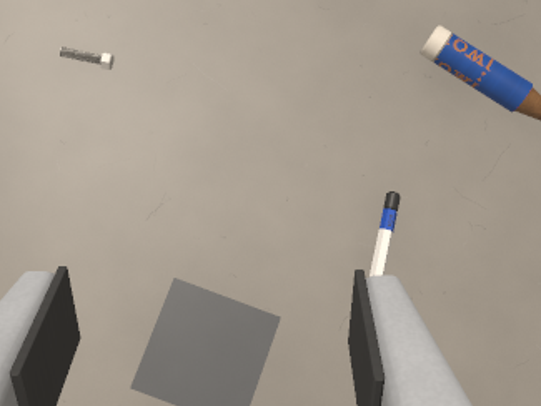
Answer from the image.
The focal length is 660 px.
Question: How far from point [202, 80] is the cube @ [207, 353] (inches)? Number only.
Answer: 5.8

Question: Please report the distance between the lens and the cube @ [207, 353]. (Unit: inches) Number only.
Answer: 10.3

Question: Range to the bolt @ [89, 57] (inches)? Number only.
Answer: 13.1

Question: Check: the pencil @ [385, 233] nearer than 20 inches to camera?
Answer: Yes.

